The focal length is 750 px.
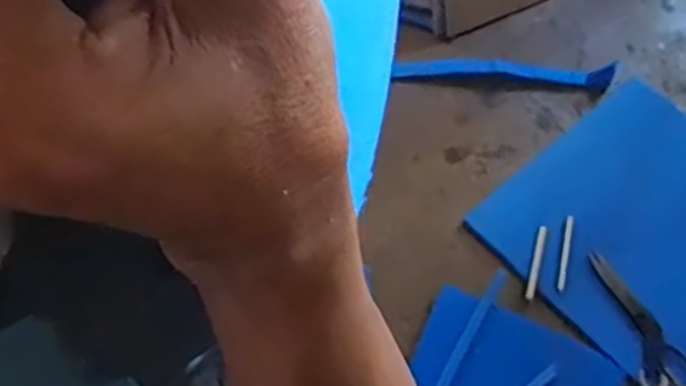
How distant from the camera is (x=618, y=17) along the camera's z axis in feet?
4.40

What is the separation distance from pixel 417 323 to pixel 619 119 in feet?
1.67

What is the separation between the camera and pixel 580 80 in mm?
1282

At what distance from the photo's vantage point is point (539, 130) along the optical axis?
119.5cm

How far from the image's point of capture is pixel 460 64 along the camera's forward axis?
1261mm

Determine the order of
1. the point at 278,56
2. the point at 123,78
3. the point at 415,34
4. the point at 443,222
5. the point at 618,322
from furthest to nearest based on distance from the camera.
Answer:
the point at 415,34 → the point at 443,222 → the point at 618,322 → the point at 278,56 → the point at 123,78

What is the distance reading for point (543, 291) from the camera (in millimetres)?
1031

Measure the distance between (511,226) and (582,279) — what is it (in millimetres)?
124

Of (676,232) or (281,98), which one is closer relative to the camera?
(281,98)

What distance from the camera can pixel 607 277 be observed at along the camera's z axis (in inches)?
41.07

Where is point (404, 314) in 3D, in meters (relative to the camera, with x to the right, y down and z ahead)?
(0.084, 0.165, 1.007)

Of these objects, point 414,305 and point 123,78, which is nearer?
point 123,78

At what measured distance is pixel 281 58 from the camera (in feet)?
0.49

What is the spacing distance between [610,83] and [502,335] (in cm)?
54.2

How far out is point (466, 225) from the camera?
1071mm

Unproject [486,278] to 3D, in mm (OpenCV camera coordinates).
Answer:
(208, 124, 1074)

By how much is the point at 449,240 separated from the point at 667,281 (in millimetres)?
318

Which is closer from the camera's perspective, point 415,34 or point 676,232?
point 676,232

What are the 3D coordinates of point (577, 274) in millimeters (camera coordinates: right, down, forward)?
(332, 116, 1042)

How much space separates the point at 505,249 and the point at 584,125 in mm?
294

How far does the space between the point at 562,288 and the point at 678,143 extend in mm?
346

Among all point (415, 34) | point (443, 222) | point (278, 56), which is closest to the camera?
point (278, 56)

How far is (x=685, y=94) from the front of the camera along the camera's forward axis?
4.123 feet
